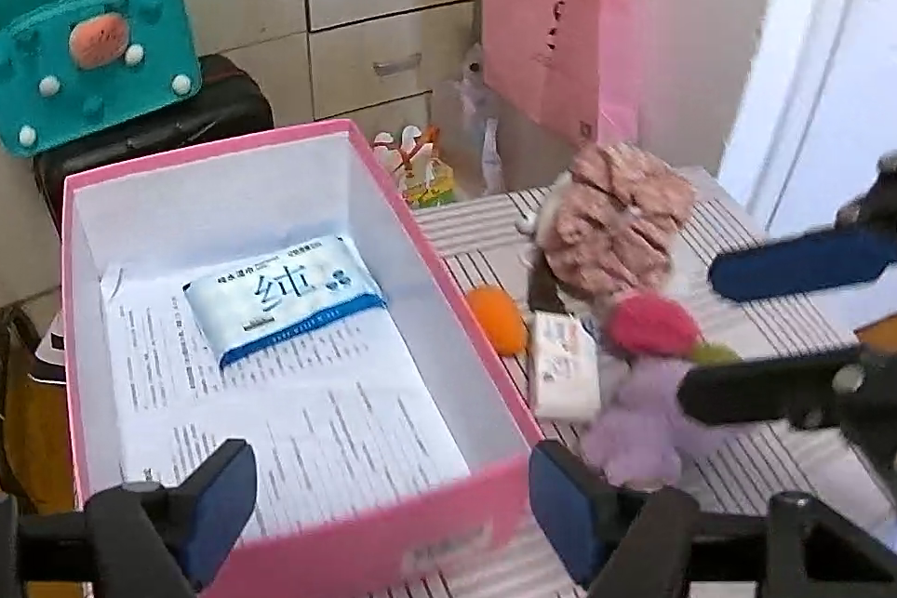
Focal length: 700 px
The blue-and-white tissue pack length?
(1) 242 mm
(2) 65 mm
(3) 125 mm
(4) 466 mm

(3) 125 mm

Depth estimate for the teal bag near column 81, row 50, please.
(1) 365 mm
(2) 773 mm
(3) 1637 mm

(2) 773 mm

